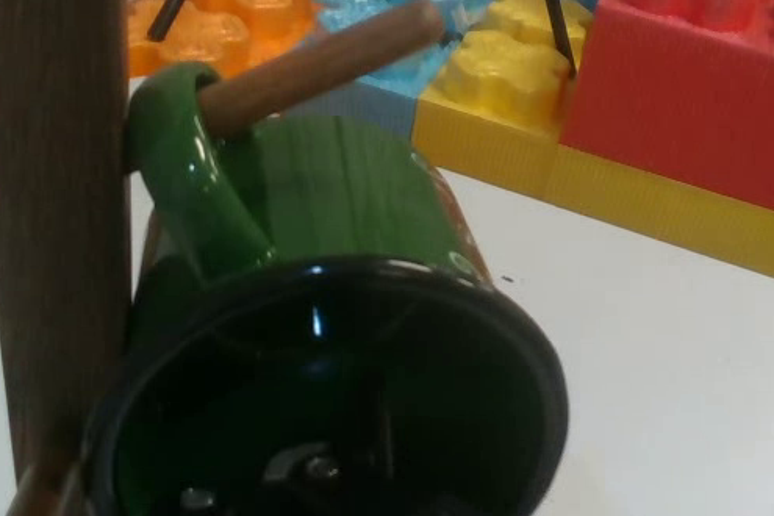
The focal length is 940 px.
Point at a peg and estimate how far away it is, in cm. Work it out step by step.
Pixel: (322, 68)
Edge pixels: (203, 117), (439, 12)
Size in pixels = √((439 - 203)² + (117 - 12)²) = 258 px
Real size ≈ 4.9 cm
Distance = focal length × real size / size in pixels = 940 × 4.9 / 258 = 17.9 cm
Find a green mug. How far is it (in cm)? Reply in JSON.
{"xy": [340, 224], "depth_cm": 18.3}
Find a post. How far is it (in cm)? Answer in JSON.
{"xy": [44, 154], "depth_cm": 16.5}
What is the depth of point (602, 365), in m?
0.55
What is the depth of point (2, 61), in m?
0.15
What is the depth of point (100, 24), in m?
0.16
